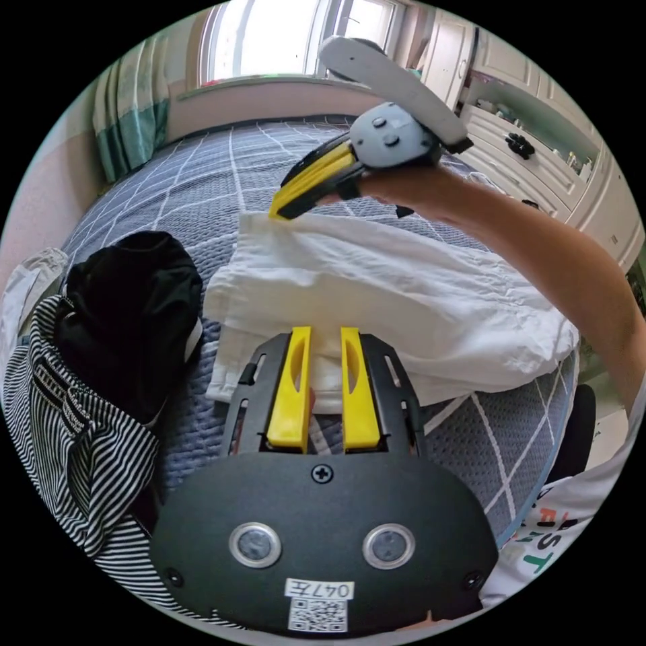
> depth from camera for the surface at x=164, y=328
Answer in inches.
5.1
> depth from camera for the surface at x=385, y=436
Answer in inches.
2.5
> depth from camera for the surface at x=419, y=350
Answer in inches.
7.2
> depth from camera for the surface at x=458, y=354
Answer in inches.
7.4
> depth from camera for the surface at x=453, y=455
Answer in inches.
5.8
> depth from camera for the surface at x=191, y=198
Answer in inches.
11.3
